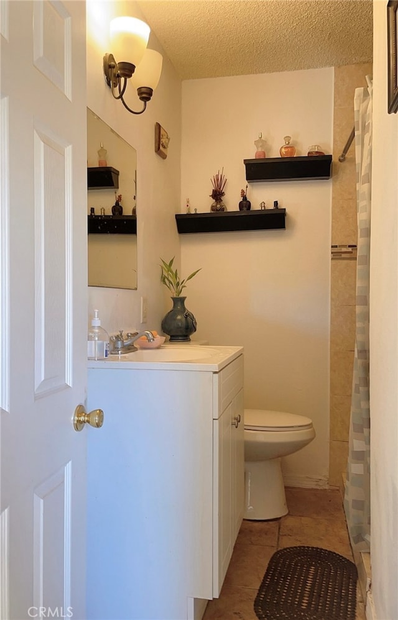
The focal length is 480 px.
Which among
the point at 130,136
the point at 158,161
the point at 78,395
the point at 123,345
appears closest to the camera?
the point at 78,395

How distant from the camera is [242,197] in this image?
9.27 ft

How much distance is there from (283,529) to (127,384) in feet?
4.28

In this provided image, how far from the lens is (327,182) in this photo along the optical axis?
2762 mm

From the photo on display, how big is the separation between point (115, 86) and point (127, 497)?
1.51m

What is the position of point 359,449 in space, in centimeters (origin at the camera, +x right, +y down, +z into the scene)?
(63, 55, 189)

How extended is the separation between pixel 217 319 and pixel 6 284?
219cm

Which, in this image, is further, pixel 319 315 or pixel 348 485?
pixel 319 315

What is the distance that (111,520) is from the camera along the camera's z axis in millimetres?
1464

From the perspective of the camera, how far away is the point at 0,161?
2.49 ft

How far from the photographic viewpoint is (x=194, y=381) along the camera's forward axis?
142cm

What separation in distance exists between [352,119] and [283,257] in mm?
856

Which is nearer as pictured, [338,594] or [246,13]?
[338,594]

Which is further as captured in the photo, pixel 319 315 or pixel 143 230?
pixel 319 315

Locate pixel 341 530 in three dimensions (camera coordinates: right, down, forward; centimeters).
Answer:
(67, 104, 226)

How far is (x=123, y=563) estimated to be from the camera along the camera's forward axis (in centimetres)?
146

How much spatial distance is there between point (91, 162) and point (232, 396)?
97 centimetres

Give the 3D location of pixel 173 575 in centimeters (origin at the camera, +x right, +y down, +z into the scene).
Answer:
(-8, 79, 143)

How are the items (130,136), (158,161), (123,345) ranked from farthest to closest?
(158,161)
(130,136)
(123,345)

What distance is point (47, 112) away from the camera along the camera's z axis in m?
0.91

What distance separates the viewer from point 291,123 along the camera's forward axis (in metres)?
2.81

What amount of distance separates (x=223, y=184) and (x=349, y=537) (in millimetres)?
1978

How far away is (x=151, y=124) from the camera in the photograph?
2359 millimetres
